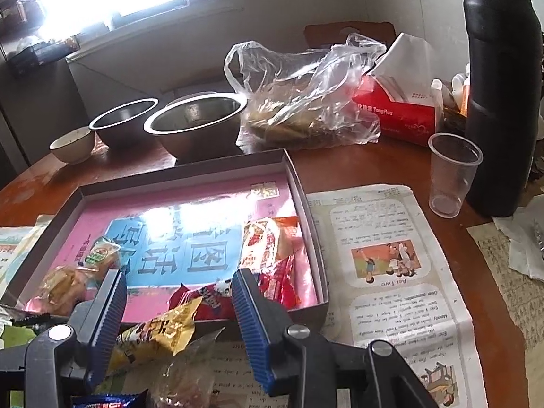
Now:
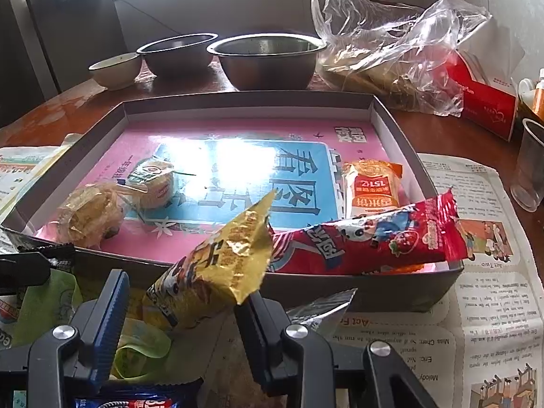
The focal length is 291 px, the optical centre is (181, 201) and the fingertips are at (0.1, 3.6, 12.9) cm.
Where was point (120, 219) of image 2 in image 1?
[84, 290]
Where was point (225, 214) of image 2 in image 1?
[157, 279]
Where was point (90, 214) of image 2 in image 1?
[61, 290]
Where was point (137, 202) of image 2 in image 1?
[94, 277]
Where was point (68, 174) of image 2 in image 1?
[43, 256]
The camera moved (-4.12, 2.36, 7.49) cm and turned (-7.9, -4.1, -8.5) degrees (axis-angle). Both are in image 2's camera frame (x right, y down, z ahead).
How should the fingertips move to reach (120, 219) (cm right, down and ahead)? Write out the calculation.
Match in image 1: (84, 290)
Lens distortion: too large to triangulate
Depth by eye ≈ 20.2 cm
Right of the camera = (x − centre x) × depth / focal length = (120 − 181) × 20.2 / 291 = -4.2 cm
Down from the camera = (y − centre y) × depth / focal length = (219 − 201) × 20.2 / 291 = 1.2 cm
Offset = (right, down, depth) − fingertips = (-4.2, 1.2, 20.2) − (0.1, 3.6, 12.9) = (-4.3, -2.4, 7.3) cm
If I closed now, would that point be between the fingertips? no
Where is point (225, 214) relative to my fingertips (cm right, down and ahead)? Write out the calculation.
Match in image 1: (157, 279)
Lens distortion: small
Corrected for the turn = (157, 279) rotated by (7.9, 4.1, 8.5) degrees = (170, 234)
Disparity in x = 170 − 225 = -55 px
Pixels from centre = 170 − 181 = -11 px
Depth = (focal length × move right − pixels from centre × move ahead) / disparity = (291 × (-4.12) − (-11) × 7.49) / (-55) = (-1198.92 − (-82.39)) / (-55) = -1116.53 / (-55) = 20.3 cm
Right of the camera = (x − centre x) × depth / focal length = (225 − 181) × 20.3 / 291 = 3.1 cm
Down from the camera = (y − centre y) × depth / focal length = (214 − 201) × 20.3 / 291 = 0.9 cm
Offset = (right, down, depth) − fingertips = (3.1, 0.9, 20.3) − (0.1, 3.6, 12.9) = (3.0, -2.7, 7.4) cm
If I closed now, would that point be between the fingertips? no
